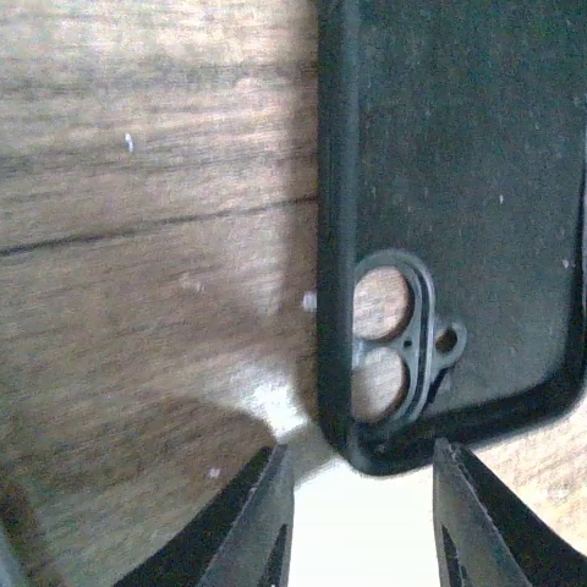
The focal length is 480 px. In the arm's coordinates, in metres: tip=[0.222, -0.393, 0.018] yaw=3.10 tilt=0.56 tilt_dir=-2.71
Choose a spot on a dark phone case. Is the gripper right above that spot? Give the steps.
Dark phone case: at (472, 115)
Spot straight below the gripper: (356, 466)
Gap right in the picture: about 0.031 m
Gap up in the picture: about 0.070 m
Picture right, in the arm's axes = (cos(yaw), sin(yaw)) = (cos(3.10), sin(3.10)) = (-0.999, 0.042)
Picture up, in the arm's axes = (-sin(yaw), cos(yaw)) = (-0.042, -0.999)
Move = gap right * picture right + gap up * picture up = 0.031 * (-0.999, 0.042) + 0.070 * (-0.042, -0.999) = (-0.034, -0.069) m
Goal = tip + move = (0.222, -0.393) + (-0.034, -0.069) = (0.188, -0.462) m
Distance to move = sqrt((-0.034)^2 + (-0.069)^2) = 0.077 m
Lined up (within 0.02 m)? 0.077 >= 0.02, so no
